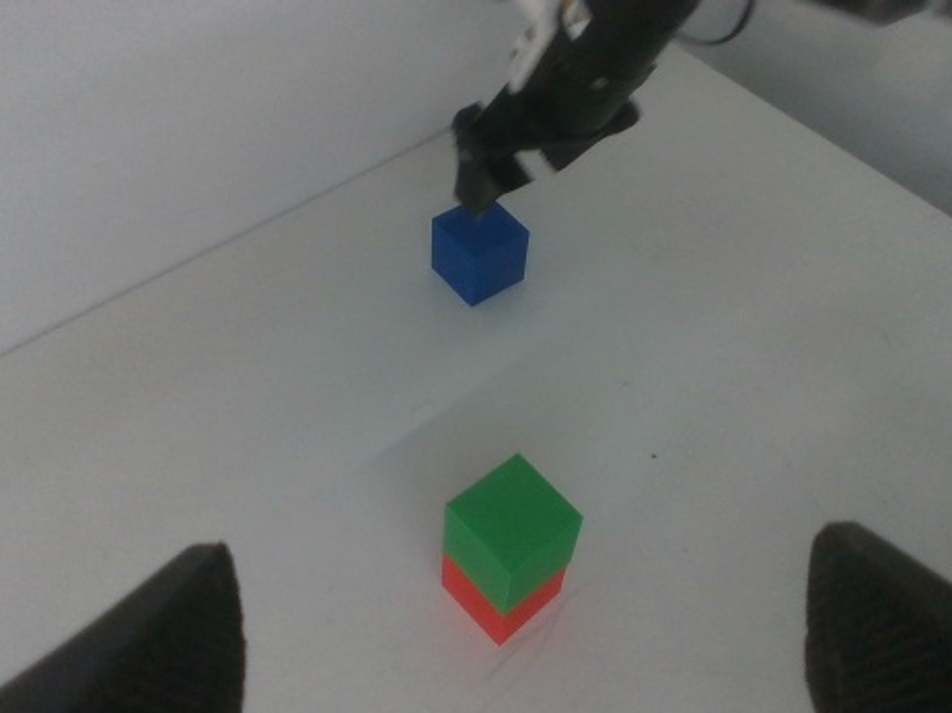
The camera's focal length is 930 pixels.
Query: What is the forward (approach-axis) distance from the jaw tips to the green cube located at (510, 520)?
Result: 31.7 centimetres.
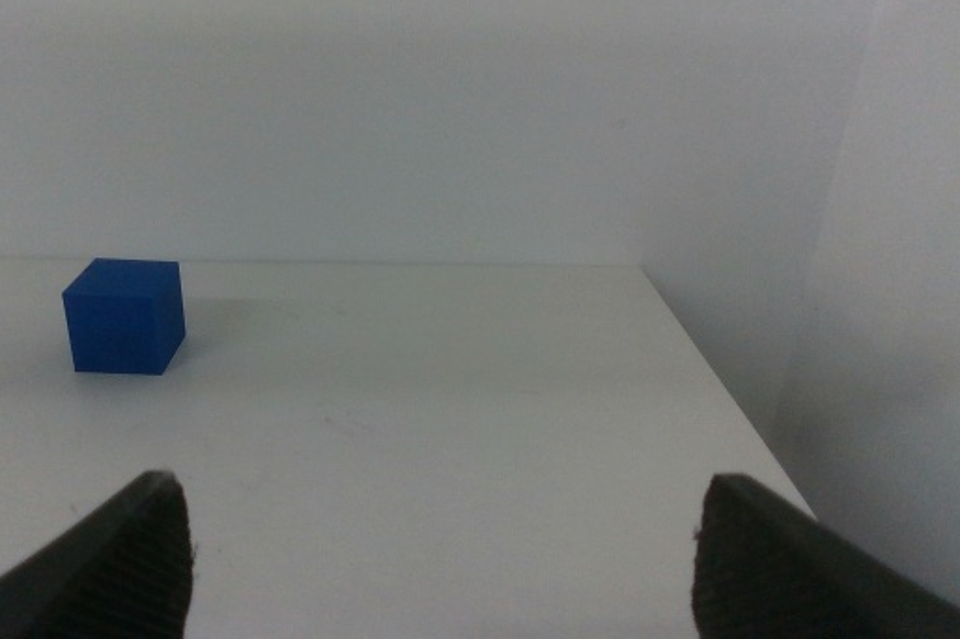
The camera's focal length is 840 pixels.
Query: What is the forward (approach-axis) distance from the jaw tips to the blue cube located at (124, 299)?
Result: 34.5 centimetres.
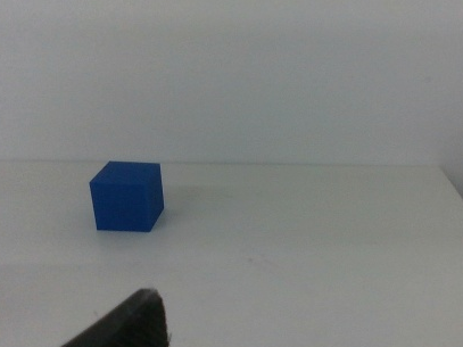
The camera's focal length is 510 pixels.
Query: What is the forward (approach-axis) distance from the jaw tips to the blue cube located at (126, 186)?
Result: 34.4 centimetres.
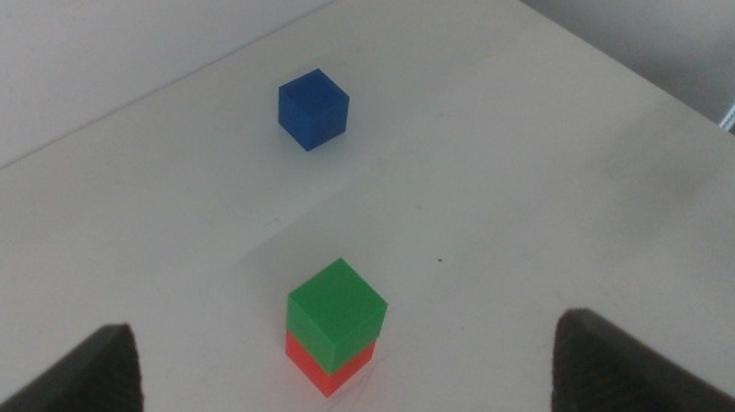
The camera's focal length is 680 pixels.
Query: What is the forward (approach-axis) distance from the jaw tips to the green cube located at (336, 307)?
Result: 31.9 centimetres.
